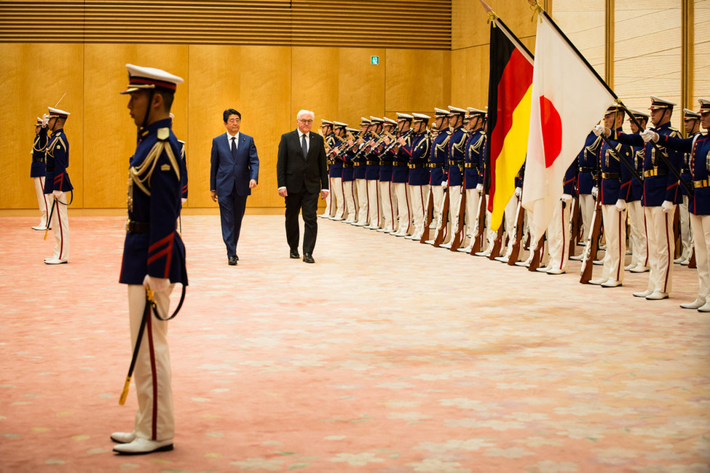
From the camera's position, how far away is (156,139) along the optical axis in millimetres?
3385

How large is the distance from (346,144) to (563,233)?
289 inches

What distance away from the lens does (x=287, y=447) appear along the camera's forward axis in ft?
10.9

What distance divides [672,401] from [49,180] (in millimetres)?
7073

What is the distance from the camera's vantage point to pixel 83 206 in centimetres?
1727

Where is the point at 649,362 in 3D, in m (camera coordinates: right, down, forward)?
(1.71, 0.73, 4.80)

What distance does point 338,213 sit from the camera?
16562 mm

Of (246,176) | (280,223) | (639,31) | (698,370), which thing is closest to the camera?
(698,370)

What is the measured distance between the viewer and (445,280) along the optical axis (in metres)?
8.18

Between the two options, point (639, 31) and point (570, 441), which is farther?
point (639, 31)

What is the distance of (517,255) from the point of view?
31.3 feet

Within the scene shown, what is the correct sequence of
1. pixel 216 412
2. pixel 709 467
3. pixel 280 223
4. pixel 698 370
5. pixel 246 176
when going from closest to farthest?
pixel 709 467 → pixel 216 412 → pixel 698 370 → pixel 246 176 → pixel 280 223

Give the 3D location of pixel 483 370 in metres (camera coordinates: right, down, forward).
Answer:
(0.72, 0.75, 4.62)

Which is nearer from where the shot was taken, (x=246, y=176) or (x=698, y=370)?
(x=698, y=370)

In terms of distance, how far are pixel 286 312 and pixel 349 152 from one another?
9094 mm

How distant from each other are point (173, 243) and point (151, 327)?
0.35m

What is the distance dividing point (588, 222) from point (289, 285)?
13.9 feet

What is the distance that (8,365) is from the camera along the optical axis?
4.60m

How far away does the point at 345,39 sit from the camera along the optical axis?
18391 millimetres

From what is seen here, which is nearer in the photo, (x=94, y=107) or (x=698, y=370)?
(x=698, y=370)

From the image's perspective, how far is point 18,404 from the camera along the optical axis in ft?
12.7

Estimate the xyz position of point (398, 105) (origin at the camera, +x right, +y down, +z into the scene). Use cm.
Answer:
(99, -296, 1866)

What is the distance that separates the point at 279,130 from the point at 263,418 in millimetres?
14606
